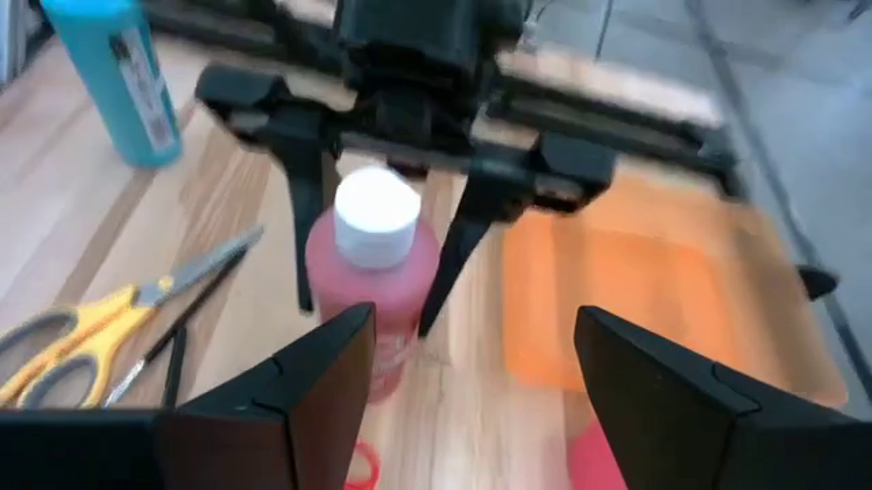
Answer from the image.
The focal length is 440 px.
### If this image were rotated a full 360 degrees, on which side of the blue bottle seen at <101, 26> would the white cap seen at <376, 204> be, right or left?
right

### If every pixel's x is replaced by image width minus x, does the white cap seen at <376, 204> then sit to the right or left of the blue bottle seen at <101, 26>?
left

